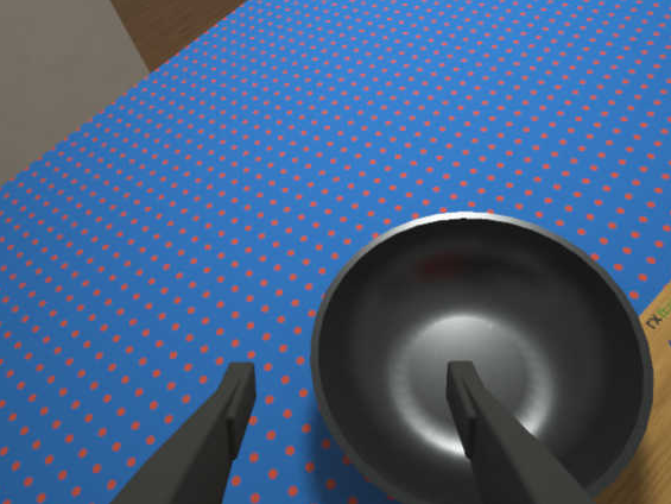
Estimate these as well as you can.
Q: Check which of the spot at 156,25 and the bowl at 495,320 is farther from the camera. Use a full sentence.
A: From the camera's viewpoint, the farther of the spot at 156,25 and the bowl at 495,320 is the spot at 156,25.
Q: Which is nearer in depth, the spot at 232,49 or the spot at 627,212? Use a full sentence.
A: Between the spot at 232,49 and the spot at 627,212, the one more in the foreground is the spot at 627,212.
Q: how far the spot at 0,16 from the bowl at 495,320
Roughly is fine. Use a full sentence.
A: The segment joining the spot at 0,16 and the bowl at 495,320 has a length of 58 inches.
